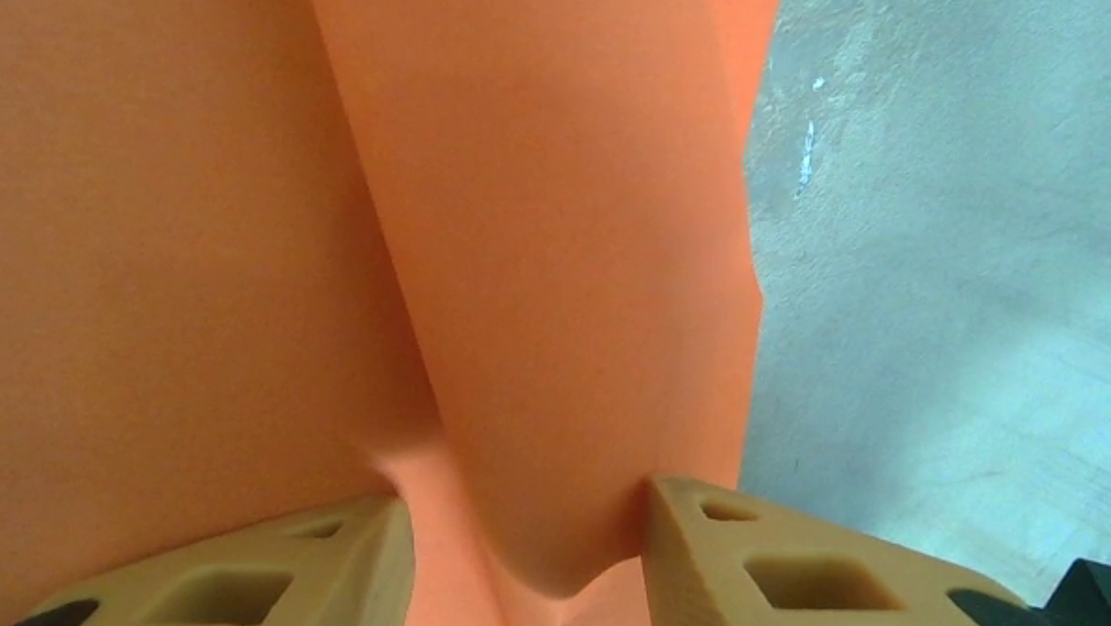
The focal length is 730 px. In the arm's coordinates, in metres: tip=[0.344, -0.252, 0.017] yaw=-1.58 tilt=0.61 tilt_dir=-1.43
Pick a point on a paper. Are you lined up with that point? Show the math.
Paper: pixel (531, 175)
Where the gripper would land, going straight down: (510, 511)
Error right in the picture ≈ 0.002 m
Error up in the picture ≈ 0.044 m
Picture right, in the arm's axes = (cos(yaw), sin(yaw)) = (cos(-1.58), sin(-1.58)) = (-0.009, -1.000)
Picture up, in the arm's axes = (-sin(yaw), cos(yaw)) = (1.000, -0.009)
Move = error right · picture right + error up · picture up = 0.002 · (-0.009, -1.000) + 0.044 · (1.000, -0.009) = (0.044, -0.002) m
Goal = tip + move = (0.344, -0.252) + (0.044, -0.002) = (0.388, -0.254) m
Distance to move = √(0.044² + (-0.002)²) = 0.044 m
Lined up (within 0.02 m)? 0.044 ≥ 0.02, so no
